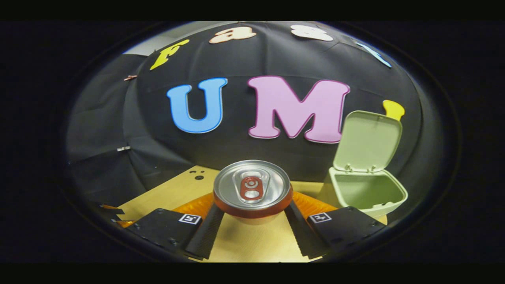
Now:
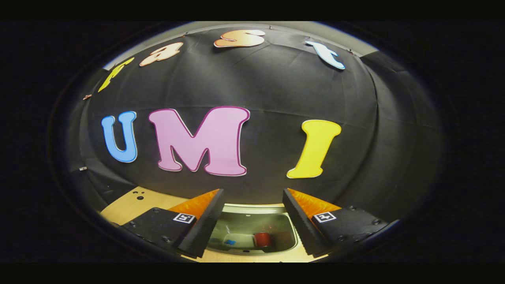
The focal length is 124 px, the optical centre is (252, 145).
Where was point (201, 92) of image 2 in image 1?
[306, 65]
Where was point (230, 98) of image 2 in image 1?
[329, 75]
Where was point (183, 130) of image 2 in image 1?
[290, 95]
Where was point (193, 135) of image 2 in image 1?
[301, 100]
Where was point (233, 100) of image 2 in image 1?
[332, 77]
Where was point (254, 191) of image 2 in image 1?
hidden
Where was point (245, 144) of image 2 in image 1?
[344, 113]
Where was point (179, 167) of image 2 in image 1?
[276, 133]
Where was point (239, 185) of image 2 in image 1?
[330, 155]
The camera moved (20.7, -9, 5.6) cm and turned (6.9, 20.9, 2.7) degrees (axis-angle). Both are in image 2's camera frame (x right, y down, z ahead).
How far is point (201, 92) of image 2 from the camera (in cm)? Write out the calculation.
Match in image 1: (306, 65)
Lens distortion: too large to triangulate
Estimated depth ≈ 33.6 cm
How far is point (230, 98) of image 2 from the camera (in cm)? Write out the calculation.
Match in image 1: (329, 75)
Lens distortion: too large to triangulate
Estimated depth ≈ 35.2 cm
